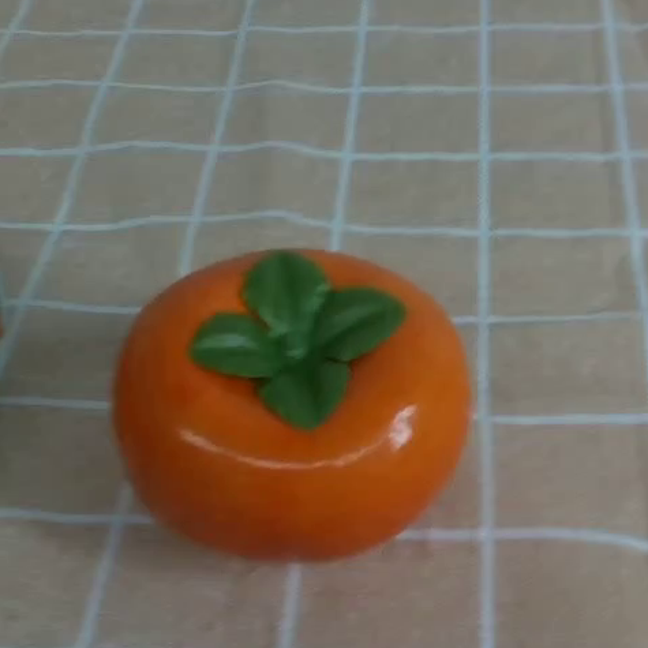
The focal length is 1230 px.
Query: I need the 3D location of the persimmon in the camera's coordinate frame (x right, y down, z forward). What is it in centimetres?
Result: [-0.4, 2.6, 28.0]
